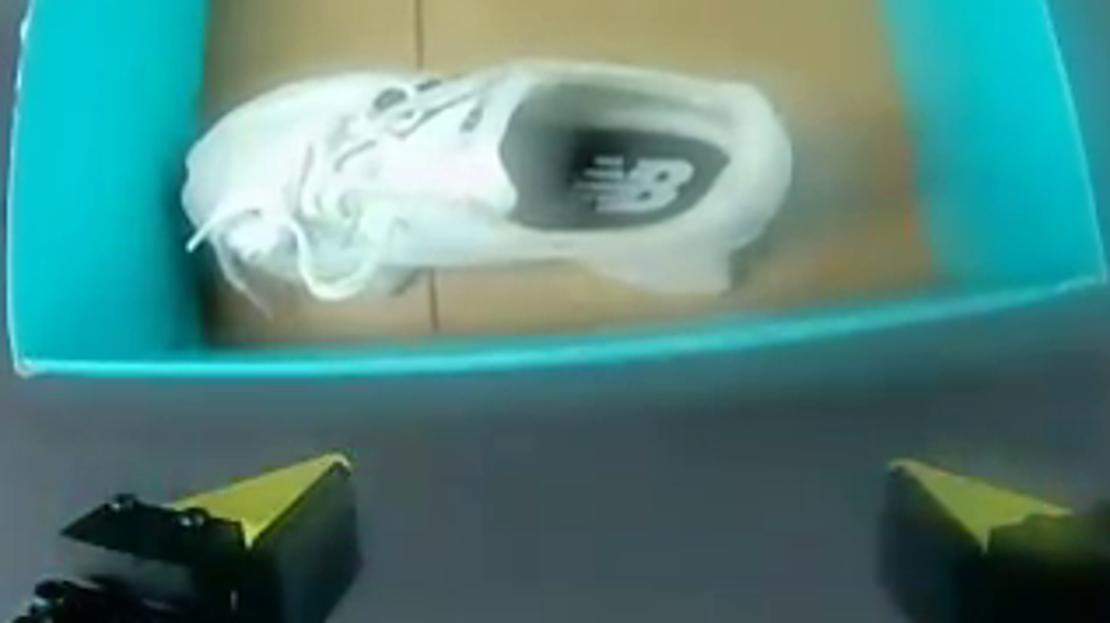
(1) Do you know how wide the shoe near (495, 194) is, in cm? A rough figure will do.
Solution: 7 centimetres
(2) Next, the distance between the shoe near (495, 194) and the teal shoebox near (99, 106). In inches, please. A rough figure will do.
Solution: 8 inches
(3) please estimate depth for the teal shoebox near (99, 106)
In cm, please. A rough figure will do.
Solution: 28 centimetres
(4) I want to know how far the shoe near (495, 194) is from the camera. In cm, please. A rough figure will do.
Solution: 25 centimetres
